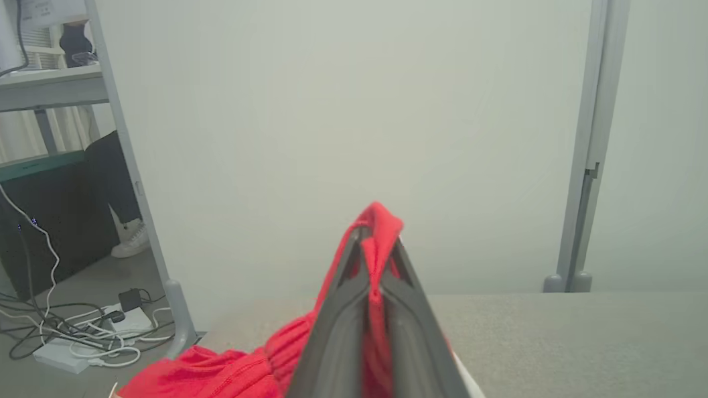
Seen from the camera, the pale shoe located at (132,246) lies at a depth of 1697 mm.
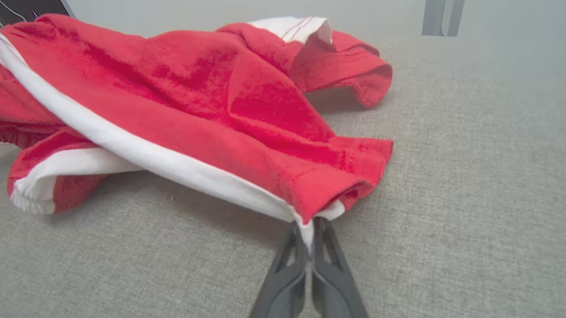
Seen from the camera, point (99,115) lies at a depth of 167 mm.
